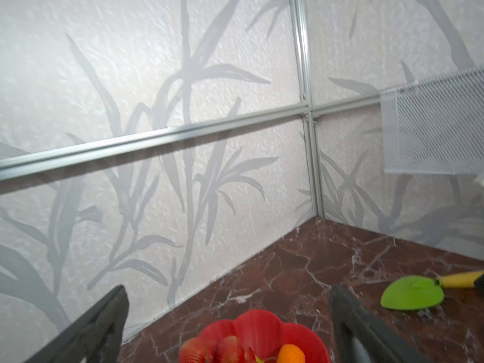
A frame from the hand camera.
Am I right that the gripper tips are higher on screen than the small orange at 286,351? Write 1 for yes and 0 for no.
1
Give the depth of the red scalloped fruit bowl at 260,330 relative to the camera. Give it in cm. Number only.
36.6
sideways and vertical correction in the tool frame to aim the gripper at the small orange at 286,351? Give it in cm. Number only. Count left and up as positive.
(-9.0, -26.4)
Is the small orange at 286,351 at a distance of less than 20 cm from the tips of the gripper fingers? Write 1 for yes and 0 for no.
0
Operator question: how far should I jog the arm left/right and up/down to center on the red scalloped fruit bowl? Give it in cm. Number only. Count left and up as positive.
(-6.1, -30.2)
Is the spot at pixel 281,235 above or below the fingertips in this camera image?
above
